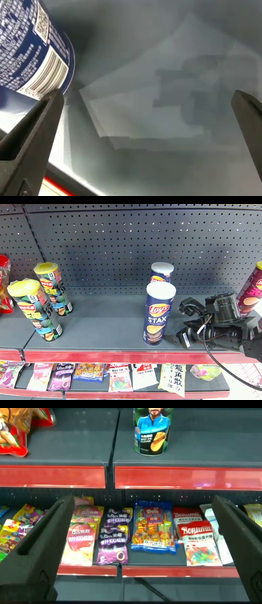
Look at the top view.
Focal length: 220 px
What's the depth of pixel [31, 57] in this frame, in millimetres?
99 mm
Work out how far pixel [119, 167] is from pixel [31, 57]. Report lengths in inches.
3.2 in
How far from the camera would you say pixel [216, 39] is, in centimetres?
15.3 cm
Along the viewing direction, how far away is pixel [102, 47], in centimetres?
15.0 cm
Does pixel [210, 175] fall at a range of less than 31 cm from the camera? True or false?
true
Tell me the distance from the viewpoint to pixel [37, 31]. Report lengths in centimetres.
9.6 cm
